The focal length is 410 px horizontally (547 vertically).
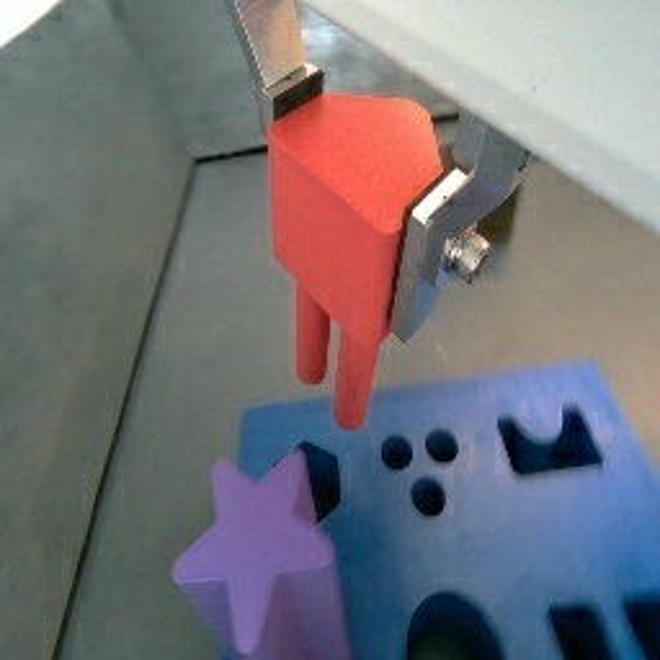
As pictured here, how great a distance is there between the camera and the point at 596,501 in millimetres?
207

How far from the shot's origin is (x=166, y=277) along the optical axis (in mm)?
444

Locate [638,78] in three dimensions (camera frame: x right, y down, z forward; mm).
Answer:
(44, -27, 56)

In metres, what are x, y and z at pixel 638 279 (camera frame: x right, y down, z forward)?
(0.285, -0.036, 0.360)

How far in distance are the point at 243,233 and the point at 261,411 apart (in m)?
0.25

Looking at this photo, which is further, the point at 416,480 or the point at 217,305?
the point at 217,305

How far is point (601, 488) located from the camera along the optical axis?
21.1 cm

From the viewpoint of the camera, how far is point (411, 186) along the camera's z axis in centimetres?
11.7

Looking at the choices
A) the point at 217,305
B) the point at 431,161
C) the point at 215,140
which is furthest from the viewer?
the point at 215,140

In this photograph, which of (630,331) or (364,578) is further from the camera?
(630,331)

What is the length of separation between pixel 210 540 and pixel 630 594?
0.19m

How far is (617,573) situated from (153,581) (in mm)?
263

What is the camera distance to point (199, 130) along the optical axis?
0.58 metres

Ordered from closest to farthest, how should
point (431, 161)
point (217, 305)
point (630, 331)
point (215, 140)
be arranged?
point (431, 161)
point (630, 331)
point (217, 305)
point (215, 140)

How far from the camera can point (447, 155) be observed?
45.5 centimetres

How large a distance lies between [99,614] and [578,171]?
1.003ft

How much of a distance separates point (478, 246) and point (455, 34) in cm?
4.4

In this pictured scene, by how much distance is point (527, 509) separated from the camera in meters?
0.21

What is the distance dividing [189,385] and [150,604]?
0.450 feet

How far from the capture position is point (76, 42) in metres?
0.49

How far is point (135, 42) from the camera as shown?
1.920 feet

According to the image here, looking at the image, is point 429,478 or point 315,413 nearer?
point 429,478

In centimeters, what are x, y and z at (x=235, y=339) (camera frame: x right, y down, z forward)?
(-8.1, 0.4, 37.9)
